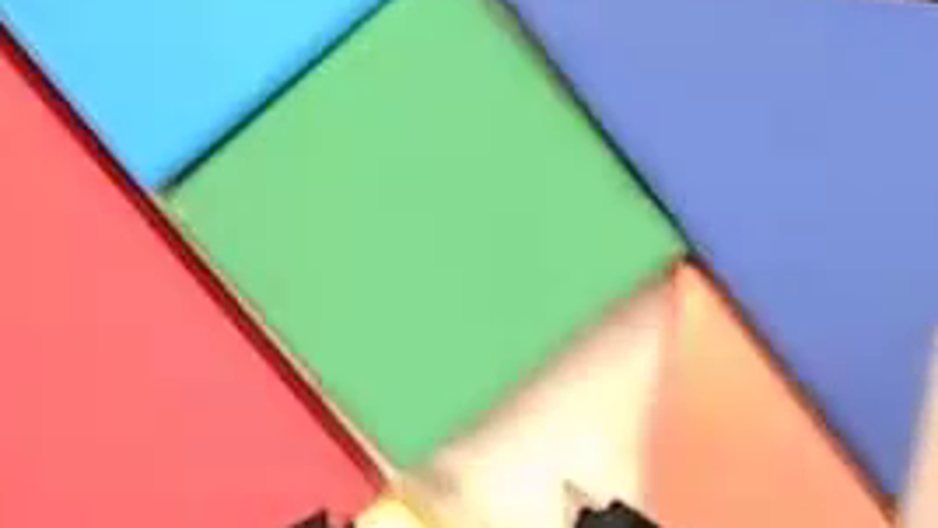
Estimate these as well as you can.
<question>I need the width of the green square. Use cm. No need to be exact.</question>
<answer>4</answer>
